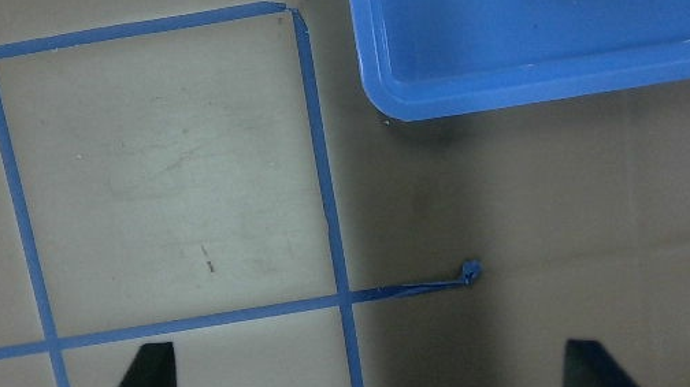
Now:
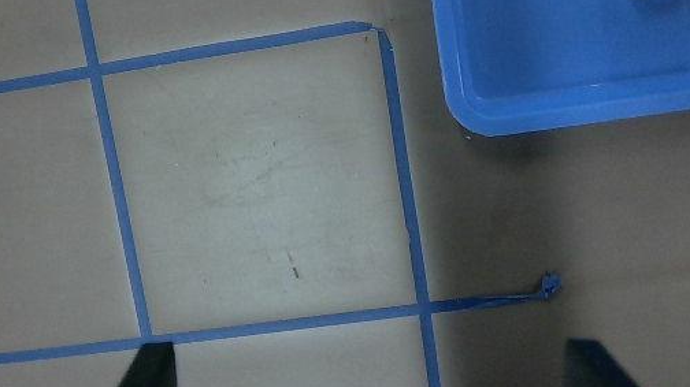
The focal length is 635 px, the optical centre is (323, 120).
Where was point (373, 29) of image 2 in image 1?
[287, 10]
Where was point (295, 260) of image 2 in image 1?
[209, 253]
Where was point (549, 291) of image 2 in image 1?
[469, 277]
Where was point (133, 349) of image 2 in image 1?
[36, 353]
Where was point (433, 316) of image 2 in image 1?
[354, 306]
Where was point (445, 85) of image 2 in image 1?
[361, 68]
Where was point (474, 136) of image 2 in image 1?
[392, 121]
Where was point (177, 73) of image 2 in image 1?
[76, 56]
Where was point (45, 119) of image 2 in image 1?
out of view
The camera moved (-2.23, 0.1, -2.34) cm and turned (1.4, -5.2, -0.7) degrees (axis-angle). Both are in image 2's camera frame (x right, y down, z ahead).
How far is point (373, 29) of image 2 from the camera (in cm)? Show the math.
Same point in image 1: (287, 10)
Lens distortion: small
Corrected for the turn = (287, 10) rotated by (-1.4, 5.2, 0.7) degrees = (346, 26)
Disparity in x = 346 - 373 = -27 px
Pixels from centre = 346 - 323 = 23 px
Depth = (focal length × move right - pixels from centre × move ahead) / disparity = (635 × (-2.23) - 23 × (-2.34)) / (-27) = (-1416.05 - (-53.82)) / (-27) = -1362.23 / (-27) = 50.5 cm
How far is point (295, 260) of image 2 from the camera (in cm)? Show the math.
Same point in image 1: (209, 253)
Lens distortion: small
Corrected for the turn = (209, 253) rotated by (-1.4, 5.2, 0.7) degrees = (266, 267)
Disparity in x = 266 - 295 = -29 px
Pixels from centre = 266 - 323 = -57 px
Depth = (focal length × move right - pixels from centre × move ahead) / disparity = (635 × (-2.23) - (-57) × (-2.34)) / (-29) = (-1416.05 - 133.38) / (-29) = -1549.43 / (-29) = 53.4 cm
